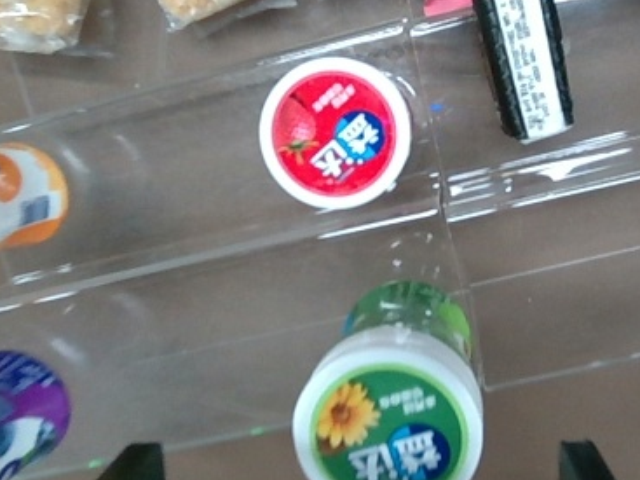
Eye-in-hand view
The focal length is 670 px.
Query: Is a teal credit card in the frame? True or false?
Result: false
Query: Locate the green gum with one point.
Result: (388, 423)
